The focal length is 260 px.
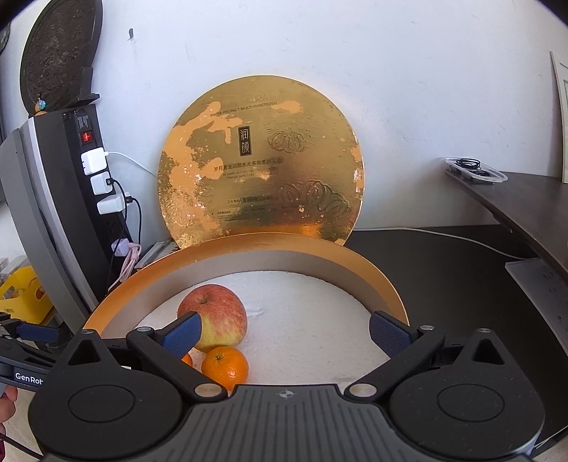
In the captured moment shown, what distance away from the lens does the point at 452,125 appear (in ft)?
1.259

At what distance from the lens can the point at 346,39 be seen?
338mm

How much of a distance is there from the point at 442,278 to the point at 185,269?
391 millimetres

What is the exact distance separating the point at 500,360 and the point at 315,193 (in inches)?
13.73

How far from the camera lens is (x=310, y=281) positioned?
14.47 inches

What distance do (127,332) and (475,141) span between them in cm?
68.2

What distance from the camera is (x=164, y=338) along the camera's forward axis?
0.092 m

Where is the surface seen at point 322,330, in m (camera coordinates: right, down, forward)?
(0.039, 0.095, 0.291)

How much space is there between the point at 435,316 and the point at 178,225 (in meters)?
0.425

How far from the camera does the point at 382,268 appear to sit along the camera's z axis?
0.396 m

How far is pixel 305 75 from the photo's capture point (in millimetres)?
383

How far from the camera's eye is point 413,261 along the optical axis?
15.72 inches

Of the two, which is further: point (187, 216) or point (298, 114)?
point (187, 216)

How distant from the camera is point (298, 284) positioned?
365 mm

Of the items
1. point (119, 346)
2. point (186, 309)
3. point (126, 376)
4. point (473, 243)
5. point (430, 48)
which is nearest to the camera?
point (126, 376)

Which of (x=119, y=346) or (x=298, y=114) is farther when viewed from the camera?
(x=298, y=114)

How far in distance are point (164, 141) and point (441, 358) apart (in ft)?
1.822

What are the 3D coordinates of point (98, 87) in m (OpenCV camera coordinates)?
(-0.425, -0.359, 0.393)

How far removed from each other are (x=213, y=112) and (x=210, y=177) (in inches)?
4.30

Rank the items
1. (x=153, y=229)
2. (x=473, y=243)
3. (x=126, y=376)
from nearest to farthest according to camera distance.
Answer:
(x=126, y=376)
(x=473, y=243)
(x=153, y=229)

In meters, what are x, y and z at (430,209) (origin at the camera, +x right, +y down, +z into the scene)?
(0.286, -0.075, 0.473)

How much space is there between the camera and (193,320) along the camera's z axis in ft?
0.382

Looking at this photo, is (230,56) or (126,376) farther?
(230,56)
